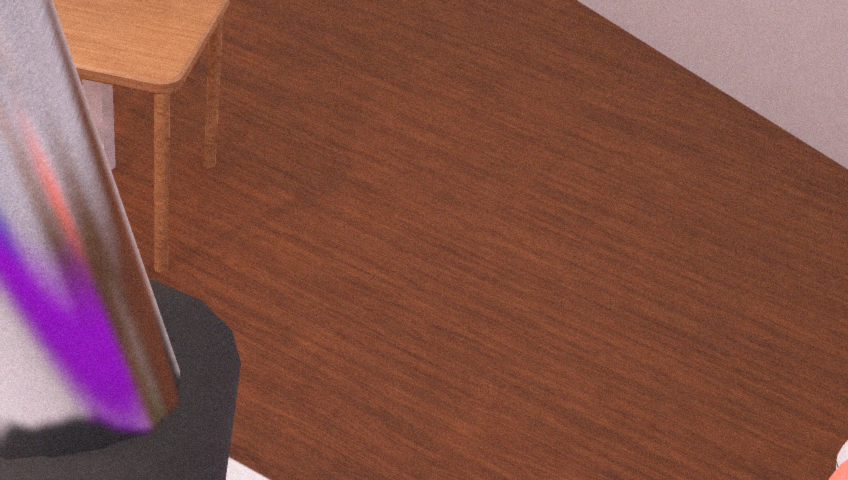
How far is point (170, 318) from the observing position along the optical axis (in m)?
0.335

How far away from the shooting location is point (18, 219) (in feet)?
0.744

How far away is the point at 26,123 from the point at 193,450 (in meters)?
0.135

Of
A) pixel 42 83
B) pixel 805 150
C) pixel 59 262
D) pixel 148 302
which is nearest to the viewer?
pixel 42 83

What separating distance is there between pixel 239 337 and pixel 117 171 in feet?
1.914

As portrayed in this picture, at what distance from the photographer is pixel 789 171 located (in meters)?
2.668

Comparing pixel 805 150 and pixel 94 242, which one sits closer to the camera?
pixel 94 242

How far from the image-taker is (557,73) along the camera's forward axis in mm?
2860

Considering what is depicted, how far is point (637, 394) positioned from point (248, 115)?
47.73 inches

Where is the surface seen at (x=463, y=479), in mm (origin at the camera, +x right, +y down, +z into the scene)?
(71, 429, 1619)

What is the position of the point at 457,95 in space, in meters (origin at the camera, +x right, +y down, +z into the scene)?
(0.098, -0.422, 2.639)

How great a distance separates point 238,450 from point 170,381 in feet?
4.373

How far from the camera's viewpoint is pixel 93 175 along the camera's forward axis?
24.5 cm

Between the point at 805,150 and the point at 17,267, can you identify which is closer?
the point at 17,267

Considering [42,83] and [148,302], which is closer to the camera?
[42,83]

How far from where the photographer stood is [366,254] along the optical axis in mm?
2031

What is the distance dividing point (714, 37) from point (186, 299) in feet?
9.455

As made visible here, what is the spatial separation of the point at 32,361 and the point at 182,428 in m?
0.067

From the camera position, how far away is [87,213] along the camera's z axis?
24.5 cm

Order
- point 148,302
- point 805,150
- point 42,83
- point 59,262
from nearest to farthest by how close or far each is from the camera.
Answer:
point 42,83 → point 59,262 → point 148,302 → point 805,150

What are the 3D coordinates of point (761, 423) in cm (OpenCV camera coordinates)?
(69.6, 37.9, 186.4)

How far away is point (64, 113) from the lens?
0.230 m

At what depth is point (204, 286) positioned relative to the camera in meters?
1.860
